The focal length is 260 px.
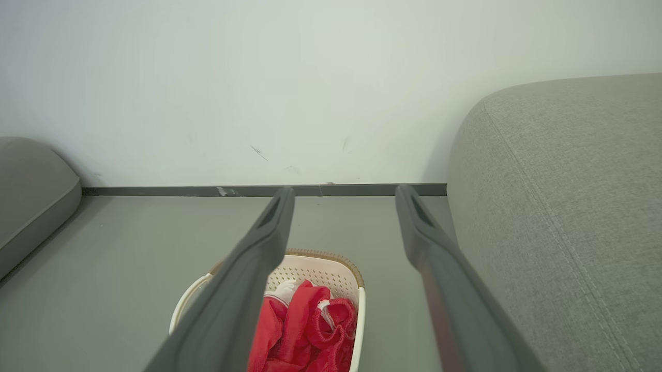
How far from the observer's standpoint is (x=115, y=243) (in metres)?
0.789

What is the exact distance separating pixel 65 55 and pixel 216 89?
429 millimetres

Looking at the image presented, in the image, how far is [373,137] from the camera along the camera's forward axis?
24.30 inches

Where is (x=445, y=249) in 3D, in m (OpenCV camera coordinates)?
(0.033, 0.019, 0.072)

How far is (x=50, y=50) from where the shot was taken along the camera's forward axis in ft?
2.031

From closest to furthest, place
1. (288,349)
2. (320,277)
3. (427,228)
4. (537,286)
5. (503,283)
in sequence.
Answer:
(427,228) < (537,286) < (503,283) < (288,349) < (320,277)

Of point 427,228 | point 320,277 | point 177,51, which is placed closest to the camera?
point 427,228

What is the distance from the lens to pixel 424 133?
1.907 feet

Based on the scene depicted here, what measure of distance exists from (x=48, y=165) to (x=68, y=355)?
0.600 m

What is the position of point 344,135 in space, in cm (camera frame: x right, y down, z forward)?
(3.4, -12.1, 62.8)

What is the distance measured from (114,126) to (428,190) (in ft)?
3.135

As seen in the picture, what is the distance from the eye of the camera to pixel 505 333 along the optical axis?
52mm

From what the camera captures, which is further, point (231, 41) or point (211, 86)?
point (211, 86)

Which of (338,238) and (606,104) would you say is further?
(338,238)

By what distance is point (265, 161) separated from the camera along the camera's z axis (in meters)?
0.736

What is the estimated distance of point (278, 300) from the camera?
1.504ft

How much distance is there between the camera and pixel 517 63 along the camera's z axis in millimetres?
450

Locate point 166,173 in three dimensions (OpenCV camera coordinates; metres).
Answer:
(-0.563, -0.035, 0.862)

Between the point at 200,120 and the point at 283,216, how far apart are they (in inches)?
27.86

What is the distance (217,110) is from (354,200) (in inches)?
17.47

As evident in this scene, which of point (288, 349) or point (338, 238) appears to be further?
point (338, 238)

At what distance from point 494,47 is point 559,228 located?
14.71 inches

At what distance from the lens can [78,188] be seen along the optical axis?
0.873 meters
